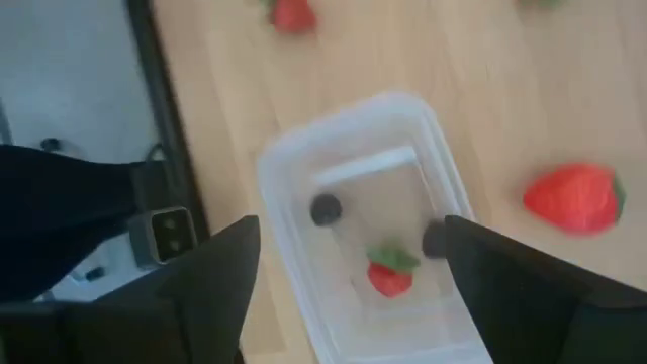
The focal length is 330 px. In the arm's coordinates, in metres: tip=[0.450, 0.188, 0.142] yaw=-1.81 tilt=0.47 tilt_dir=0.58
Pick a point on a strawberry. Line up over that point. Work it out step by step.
Strawberry: at (573, 197)
Where the gripper would land: (408, 200)
Offset right in the image: about 0.092 m
Offset up in the image: about 0.008 m
Image right, in the arm's axes = (cos(yaw), sin(yaw)) = (cos(-1.81), sin(-1.81)) = (-0.237, -0.972)
Image up, in the arm's axes = (-sin(yaw), cos(yaw)) = (0.972, -0.237)
Move = offset right * image right + offset up * image up = 0.092 * (-0.237, -0.972) + 0.008 * (0.972, -0.237) = (-0.014, -0.091) m
New position = tip + move = (0.450, 0.188) + (-0.014, -0.091) = (0.436, 0.097) m
Distance to move = sqrt((-0.014)^2 + (-0.091)^2) = 0.092 m
Already lined up (within 0.02 m)? 0.092 >= 0.02, so no
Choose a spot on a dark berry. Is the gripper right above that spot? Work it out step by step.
Dark berry: at (325, 206)
Where the gripper would land: (408, 200)
Offset right in the image: about -0.061 m
Offset up in the image: about -0.007 m
Image right, in the arm's axes = (cos(yaw), sin(yaw)) = (cos(-1.81), sin(-1.81)) = (-0.237, -0.972)
Image up, in the arm's axes = (-sin(yaw), cos(yaw)) = (0.972, -0.237)
Move = offset right * image right + offset up * image up = -0.061 * (-0.237, -0.972) + (-0.007) * (0.972, -0.237) = (0.008, 0.061) m
New position = tip + move = (0.450, 0.188) + (0.008, 0.061) = (0.458, 0.249) m
Distance to move = sqrt(0.008^2 + 0.061^2) = 0.062 m
Lined up (within 0.02 m)? 0.062 >= 0.02, so no
